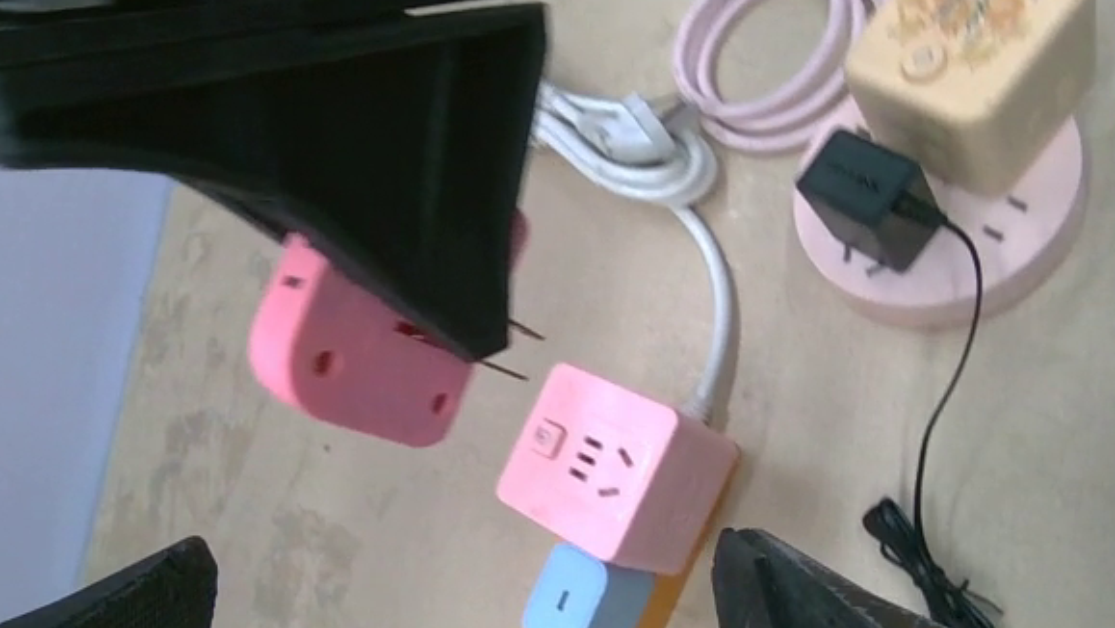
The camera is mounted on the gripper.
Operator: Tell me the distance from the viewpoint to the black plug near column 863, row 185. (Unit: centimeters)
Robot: 27.8
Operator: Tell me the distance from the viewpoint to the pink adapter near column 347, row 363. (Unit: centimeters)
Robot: 17.9
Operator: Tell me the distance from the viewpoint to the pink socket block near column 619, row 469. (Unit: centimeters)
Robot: 29.5
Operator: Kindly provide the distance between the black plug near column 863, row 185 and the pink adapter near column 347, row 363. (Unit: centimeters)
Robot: 19.4
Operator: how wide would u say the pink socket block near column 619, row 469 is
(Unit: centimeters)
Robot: 8.2
